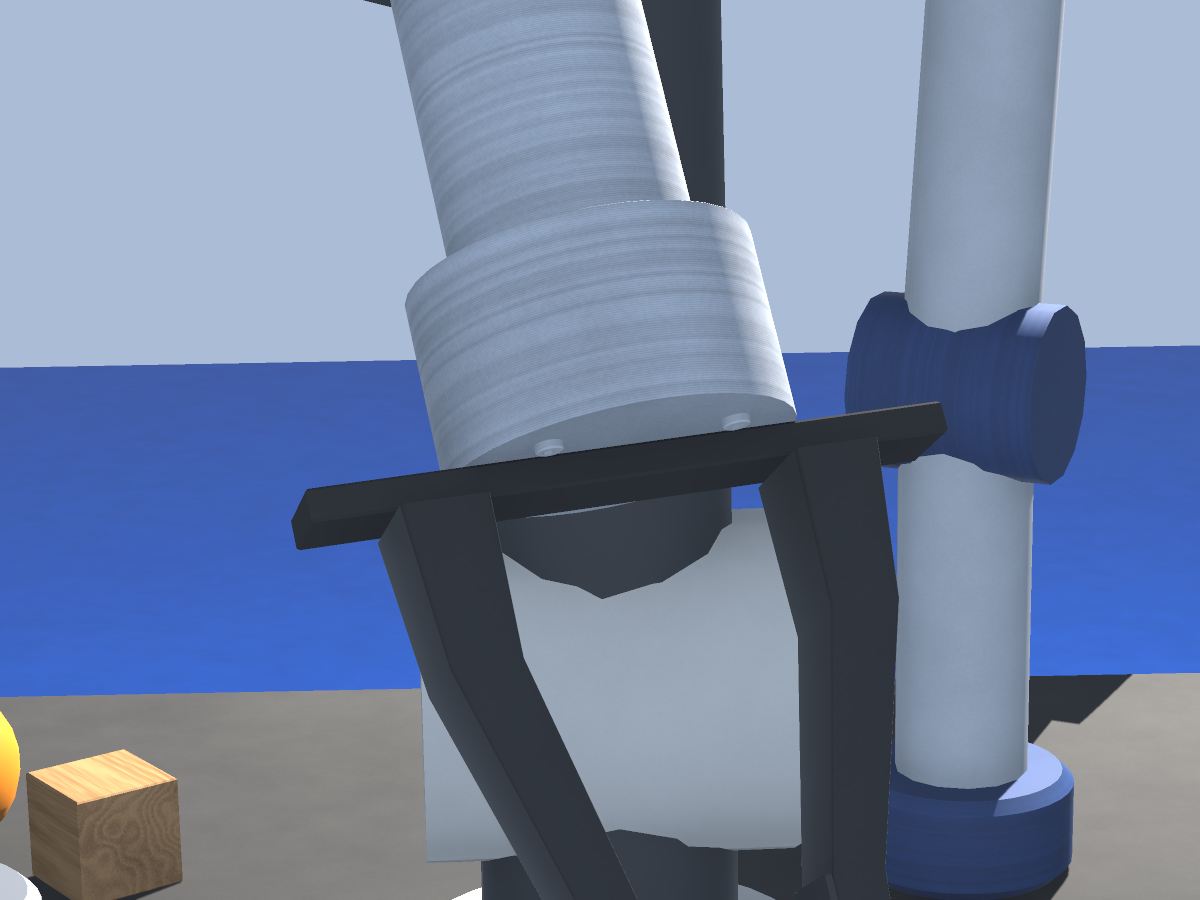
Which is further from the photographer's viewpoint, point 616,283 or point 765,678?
point 765,678

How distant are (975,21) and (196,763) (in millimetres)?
414

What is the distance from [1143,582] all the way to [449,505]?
3.58m

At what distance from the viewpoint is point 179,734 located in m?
1.13

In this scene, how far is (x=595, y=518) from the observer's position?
78.2 cm

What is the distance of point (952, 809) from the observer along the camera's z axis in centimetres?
95.1

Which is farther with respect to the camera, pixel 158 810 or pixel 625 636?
pixel 158 810

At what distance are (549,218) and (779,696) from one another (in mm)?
316

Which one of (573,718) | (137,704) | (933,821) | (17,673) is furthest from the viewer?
(17,673)

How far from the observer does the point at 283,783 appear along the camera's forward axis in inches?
42.40

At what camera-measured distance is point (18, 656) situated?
3.73 meters

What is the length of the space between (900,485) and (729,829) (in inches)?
7.62

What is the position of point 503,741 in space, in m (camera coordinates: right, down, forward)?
(-0.016, 0.048, 0.476)

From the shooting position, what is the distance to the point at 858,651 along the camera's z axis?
496 millimetres

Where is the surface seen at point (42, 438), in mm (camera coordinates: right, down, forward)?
(-943, -19, 4889)

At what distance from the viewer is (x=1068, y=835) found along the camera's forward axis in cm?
97.4

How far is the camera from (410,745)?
1.11 metres
